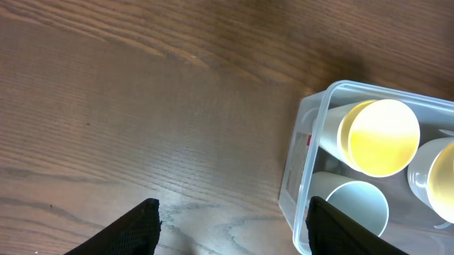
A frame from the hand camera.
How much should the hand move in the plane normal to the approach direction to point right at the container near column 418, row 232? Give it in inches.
It's 11.6 inches to the right and 9.1 inches down in the gripper's frame.

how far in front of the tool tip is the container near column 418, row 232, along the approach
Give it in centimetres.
I'd say 17.7 centimetres.

